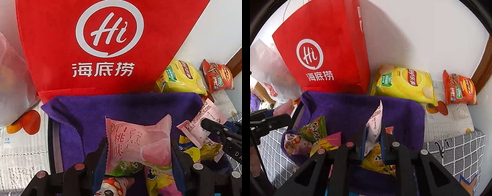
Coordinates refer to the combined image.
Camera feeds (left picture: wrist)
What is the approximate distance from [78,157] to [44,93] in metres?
0.119

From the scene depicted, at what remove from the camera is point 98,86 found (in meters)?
0.225

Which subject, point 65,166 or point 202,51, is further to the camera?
point 202,51

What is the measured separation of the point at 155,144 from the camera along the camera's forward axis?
0.102 meters

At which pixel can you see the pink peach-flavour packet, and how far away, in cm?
(138, 142), 10.5 cm

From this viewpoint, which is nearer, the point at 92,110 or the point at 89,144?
the point at 89,144

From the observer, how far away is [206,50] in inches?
14.51

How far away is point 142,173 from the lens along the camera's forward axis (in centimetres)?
19.6

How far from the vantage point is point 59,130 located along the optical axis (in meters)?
0.205

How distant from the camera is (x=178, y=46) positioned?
0.185 m

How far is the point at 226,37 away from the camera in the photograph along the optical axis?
0.320m

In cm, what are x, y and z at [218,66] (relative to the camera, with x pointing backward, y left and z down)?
(-40.9, -36.4, -13.0)

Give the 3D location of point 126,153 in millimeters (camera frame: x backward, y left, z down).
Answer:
(-105, -4, 45)

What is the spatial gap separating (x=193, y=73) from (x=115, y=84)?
0.819 ft

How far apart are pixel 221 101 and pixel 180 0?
0.407m

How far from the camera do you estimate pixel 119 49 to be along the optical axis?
0.176 m

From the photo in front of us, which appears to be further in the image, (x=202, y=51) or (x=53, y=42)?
(x=202, y=51)

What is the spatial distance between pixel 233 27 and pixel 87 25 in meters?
0.450
